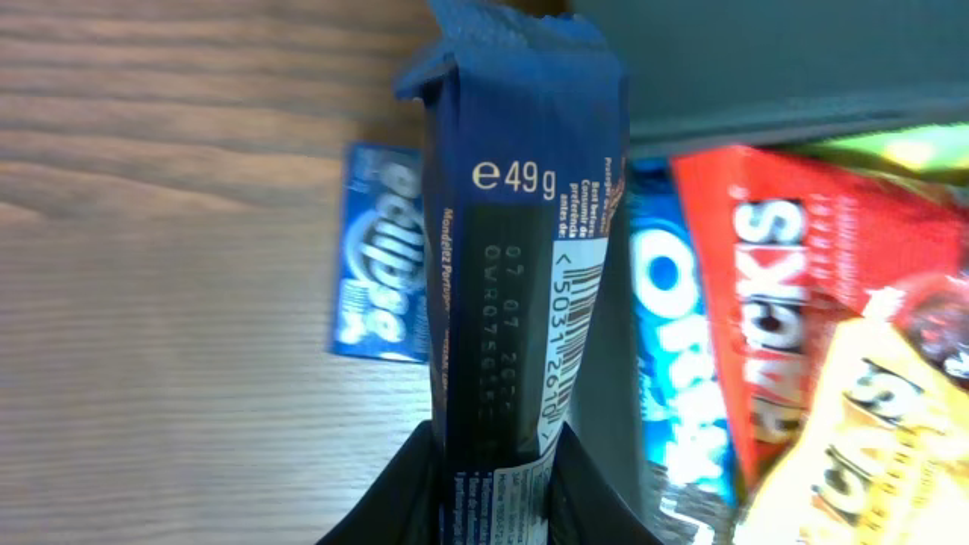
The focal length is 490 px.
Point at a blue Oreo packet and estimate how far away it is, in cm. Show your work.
Location: (382, 297)
Edges: (379, 358), (395, 148)
Size in the image = √((395 − 379)² + (358 − 148)²) = 211 px
True size ≈ 7.4 cm
Distance = focal length × true size / size in the image = 490 × 7.4 / 211 = 17.2 cm
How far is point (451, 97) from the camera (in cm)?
5.7
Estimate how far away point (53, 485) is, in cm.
19.8
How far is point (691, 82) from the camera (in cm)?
12.4
